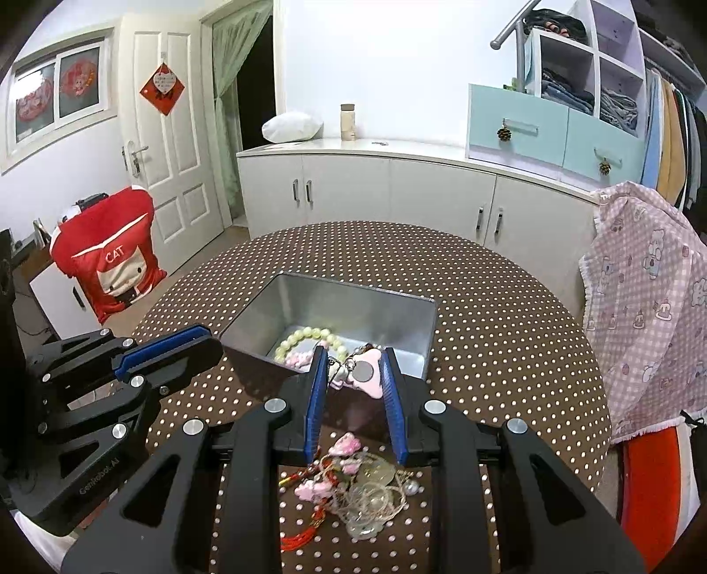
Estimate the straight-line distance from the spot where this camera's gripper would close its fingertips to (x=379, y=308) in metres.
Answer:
0.100

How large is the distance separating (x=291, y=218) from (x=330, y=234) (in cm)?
81.5

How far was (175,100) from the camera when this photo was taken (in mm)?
1259

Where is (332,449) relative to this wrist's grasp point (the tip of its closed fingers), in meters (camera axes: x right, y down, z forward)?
(-0.015, 0.075, 0.037)

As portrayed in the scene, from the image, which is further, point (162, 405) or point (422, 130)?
point (422, 130)

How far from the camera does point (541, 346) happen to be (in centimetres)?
23.6

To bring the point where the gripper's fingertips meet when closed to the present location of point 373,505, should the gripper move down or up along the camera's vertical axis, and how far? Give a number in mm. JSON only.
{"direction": "down", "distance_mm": 98}

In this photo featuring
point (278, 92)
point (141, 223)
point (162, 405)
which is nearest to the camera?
point (162, 405)

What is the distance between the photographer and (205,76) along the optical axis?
1.419m

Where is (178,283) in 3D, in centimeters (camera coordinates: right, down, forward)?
(-25.7, -0.7, 34.6)

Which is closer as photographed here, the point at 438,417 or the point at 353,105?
the point at 438,417

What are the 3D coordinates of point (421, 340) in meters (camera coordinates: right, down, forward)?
(0.060, 0.044, 0.228)

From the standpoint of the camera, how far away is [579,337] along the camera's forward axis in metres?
0.237

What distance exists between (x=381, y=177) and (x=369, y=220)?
181mm

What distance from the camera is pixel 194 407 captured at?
7.59 inches

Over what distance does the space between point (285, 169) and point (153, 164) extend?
1.075 metres

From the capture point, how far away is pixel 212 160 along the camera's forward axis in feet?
6.094

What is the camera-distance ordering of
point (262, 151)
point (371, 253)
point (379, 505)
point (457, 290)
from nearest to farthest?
point (379, 505) → point (457, 290) → point (371, 253) → point (262, 151)

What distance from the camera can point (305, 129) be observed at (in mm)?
1242

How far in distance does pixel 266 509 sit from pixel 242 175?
1.379 m

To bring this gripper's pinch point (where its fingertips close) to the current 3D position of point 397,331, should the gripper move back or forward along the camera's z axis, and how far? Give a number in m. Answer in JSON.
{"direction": "forward", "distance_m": 0.103}

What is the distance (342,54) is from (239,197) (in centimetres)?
157.2

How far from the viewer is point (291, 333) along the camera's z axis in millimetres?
264

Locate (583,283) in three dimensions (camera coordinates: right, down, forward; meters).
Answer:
(0.872, -0.020, 0.762)

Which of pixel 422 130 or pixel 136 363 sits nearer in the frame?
pixel 136 363

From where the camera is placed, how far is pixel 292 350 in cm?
25.0

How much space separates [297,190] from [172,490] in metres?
1.179
